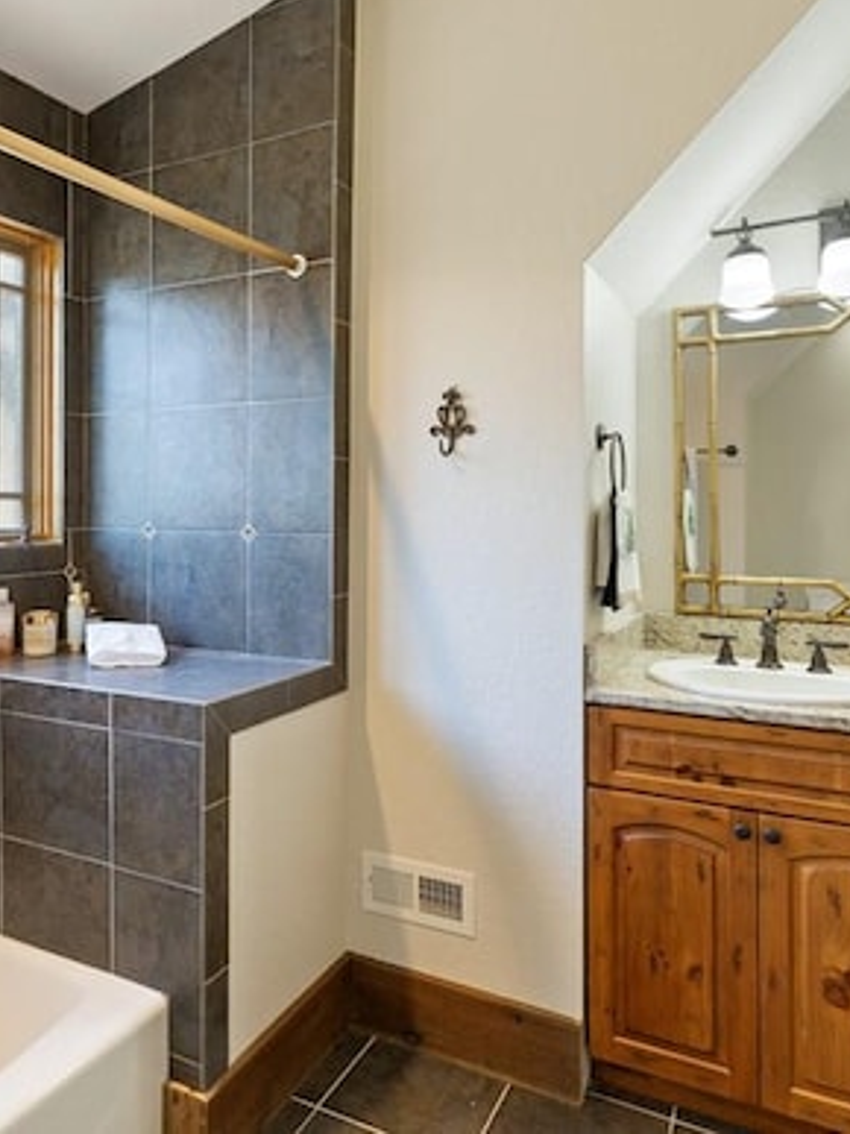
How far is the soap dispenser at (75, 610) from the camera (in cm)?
235.4
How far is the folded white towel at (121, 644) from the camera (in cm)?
209.2
